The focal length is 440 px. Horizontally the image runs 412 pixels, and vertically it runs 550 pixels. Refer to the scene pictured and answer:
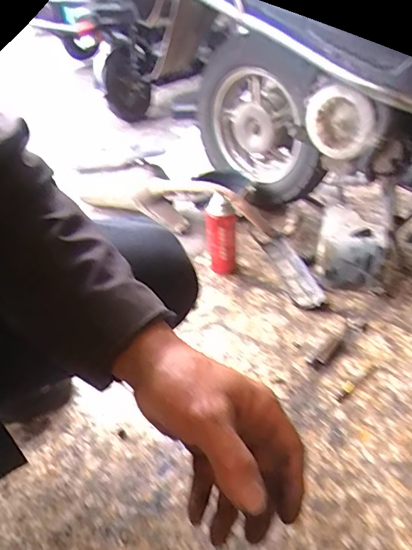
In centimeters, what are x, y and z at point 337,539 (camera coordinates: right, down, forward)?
(14.8, 29.7, 49.5)

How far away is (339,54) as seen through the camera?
2.199ft

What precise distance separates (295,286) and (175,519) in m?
0.49

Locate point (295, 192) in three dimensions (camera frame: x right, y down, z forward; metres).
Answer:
(0.215, -0.198, 1.053)

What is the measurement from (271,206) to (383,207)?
0.882ft

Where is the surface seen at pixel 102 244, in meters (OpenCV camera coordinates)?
(-0.079, -0.023, 0.336)

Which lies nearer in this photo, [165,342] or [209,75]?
[165,342]

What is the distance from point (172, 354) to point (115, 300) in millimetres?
58

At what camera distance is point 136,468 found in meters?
0.58

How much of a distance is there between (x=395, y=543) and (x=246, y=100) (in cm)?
93.3

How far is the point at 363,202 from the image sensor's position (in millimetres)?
1138

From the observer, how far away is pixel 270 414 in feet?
0.94

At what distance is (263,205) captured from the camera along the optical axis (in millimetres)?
1148

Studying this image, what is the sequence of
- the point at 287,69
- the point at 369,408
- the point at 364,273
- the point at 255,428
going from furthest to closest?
the point at 287,69 > the point at 364,273 > the point at 369,408 > the point at 255,428

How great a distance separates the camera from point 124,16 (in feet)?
8.13

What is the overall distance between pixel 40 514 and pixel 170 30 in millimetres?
1047

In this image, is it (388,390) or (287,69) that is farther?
(287,69)

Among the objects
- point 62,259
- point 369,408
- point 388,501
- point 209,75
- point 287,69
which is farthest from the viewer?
point 209,75

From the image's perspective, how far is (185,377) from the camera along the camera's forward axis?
0.892ft

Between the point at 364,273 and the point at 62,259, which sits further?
the point at 364,273

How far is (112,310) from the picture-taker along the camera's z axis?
30.5cm

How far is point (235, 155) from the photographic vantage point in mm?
1171

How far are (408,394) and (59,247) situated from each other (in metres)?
0.57
